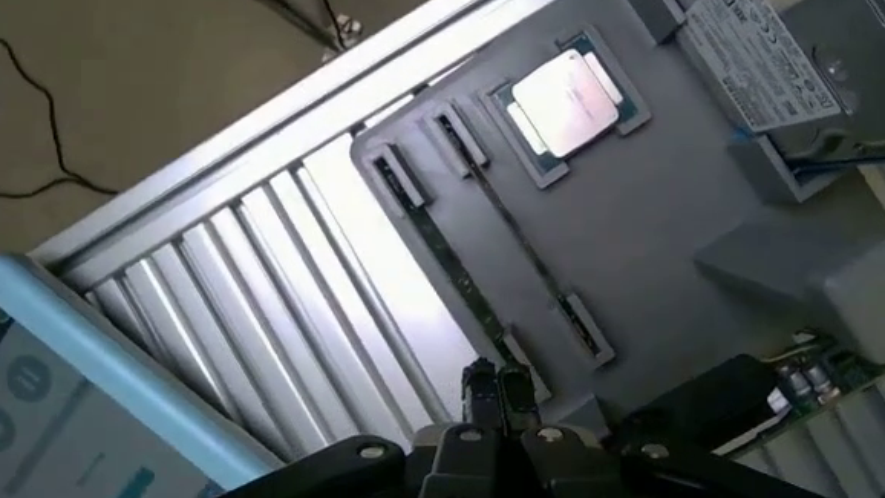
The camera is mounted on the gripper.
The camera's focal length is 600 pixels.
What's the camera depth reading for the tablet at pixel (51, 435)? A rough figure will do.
Looks like 30 cm.

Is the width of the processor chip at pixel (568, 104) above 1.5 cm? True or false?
true

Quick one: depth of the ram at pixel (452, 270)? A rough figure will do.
31 cm from the camera.

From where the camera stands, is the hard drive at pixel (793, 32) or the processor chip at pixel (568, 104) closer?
Should be the hard drive.

